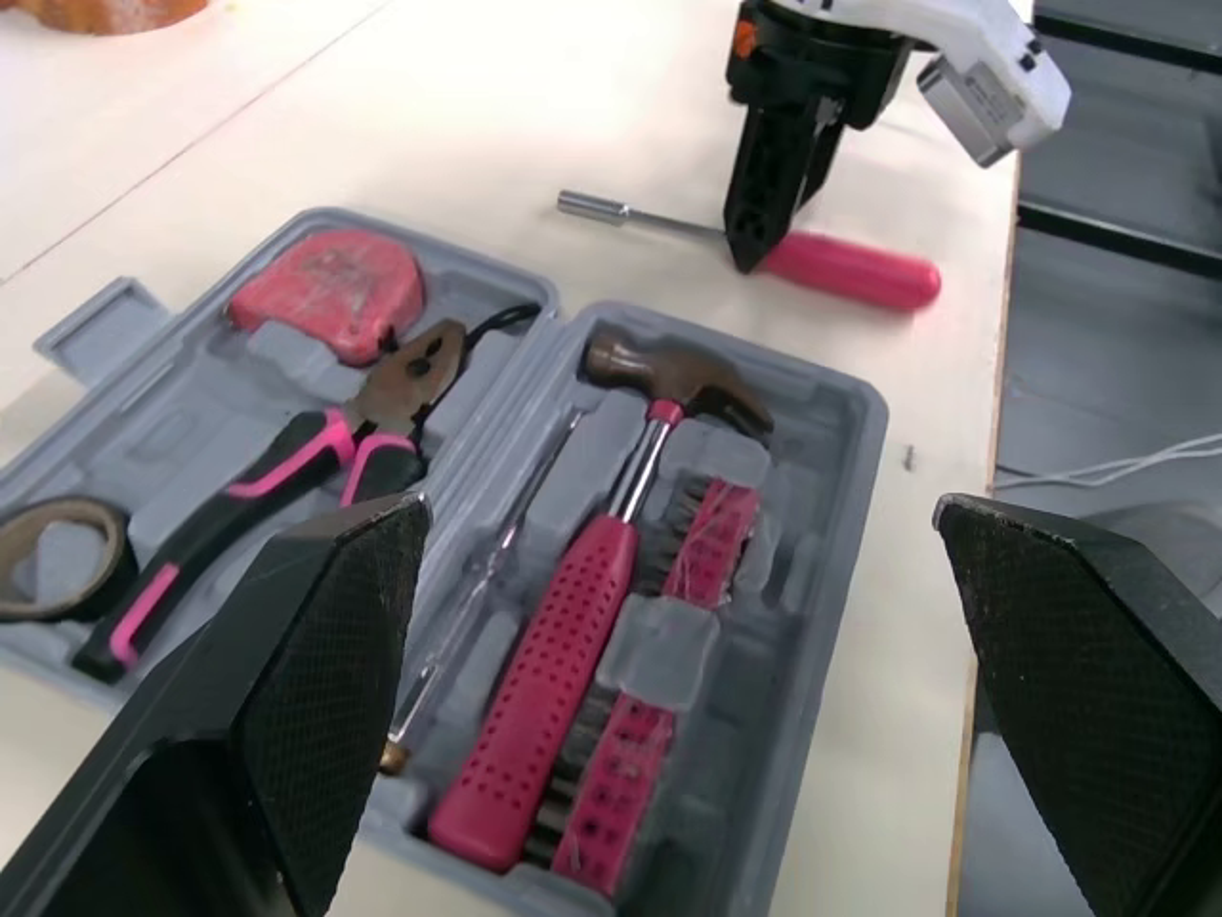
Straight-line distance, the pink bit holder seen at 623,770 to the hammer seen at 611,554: 6.2 centimeters.
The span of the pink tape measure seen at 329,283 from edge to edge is 6.2 centimeters.
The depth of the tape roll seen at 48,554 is 21.6 centimeters.
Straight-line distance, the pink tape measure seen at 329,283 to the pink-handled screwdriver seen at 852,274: 21.4 centimeters.
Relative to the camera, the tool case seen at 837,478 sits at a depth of 25.8 centimeters.
